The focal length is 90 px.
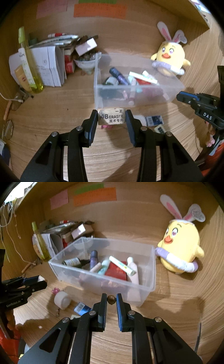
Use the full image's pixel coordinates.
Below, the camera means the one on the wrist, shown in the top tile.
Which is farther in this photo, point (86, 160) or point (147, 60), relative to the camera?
point (147, 60)

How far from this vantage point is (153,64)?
308mm

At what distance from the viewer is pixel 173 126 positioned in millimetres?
176

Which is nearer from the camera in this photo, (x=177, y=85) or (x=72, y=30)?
(x=177, y=85)

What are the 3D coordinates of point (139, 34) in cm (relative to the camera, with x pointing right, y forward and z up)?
(12.9, 32.2, 25.7)

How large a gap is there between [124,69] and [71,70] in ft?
0.637

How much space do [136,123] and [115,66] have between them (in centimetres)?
24.5

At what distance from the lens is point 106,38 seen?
12.38 inches

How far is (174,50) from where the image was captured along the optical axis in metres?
0.269

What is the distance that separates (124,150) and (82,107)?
13.9cm

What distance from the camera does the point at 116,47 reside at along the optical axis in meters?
0.351

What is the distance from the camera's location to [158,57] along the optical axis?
14.10 inches

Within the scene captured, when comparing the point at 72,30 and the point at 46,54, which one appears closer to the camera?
the point at 46,54

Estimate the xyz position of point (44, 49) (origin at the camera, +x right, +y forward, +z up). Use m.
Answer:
(-0.172, 0.152, 0.106)

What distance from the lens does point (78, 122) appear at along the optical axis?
6.74 inches

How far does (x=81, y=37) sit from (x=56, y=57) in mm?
120

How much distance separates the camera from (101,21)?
257mm
